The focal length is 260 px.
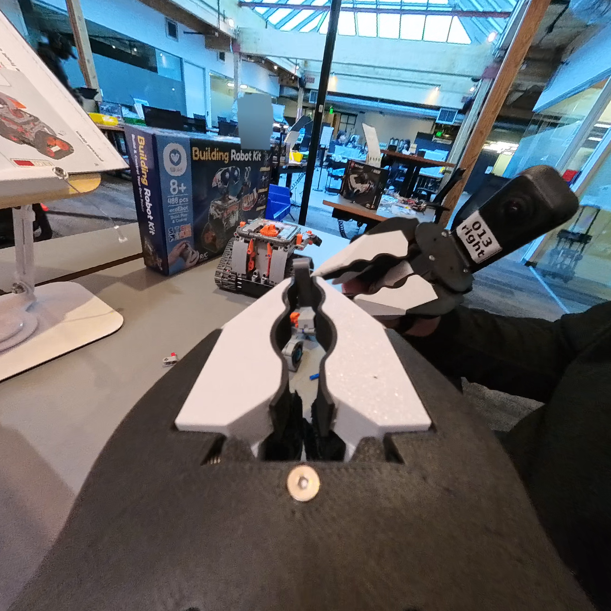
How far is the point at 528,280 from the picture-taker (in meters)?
3.209

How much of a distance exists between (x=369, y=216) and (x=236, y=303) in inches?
60.57

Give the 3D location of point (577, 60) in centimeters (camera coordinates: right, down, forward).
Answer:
(439.0, -395.8, 413.8)

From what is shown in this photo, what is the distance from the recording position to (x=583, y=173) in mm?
3256

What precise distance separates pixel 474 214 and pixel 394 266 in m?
0.081

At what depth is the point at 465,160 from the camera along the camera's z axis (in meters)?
3.285

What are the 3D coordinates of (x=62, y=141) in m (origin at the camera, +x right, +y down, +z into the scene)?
(-0.295, -0.199, 0.311)

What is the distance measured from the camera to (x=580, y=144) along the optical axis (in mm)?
3462

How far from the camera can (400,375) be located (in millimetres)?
76

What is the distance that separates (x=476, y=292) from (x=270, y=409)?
3.094 meters

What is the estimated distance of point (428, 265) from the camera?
0.221m

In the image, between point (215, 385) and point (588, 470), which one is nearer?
point (215, 385)

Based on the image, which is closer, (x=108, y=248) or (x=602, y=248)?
(x=108, y=248)

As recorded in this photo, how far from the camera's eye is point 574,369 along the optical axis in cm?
28.0

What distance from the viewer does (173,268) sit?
18.61 inches

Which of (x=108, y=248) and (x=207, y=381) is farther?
(x=108, y=248)

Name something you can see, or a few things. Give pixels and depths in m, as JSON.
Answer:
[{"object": "dark blue kit box", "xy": [198, 201], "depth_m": 0.459}, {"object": "dark grey angled plastic beam", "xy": [302, 274], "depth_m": 0.132}]

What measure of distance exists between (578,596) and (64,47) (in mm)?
7535
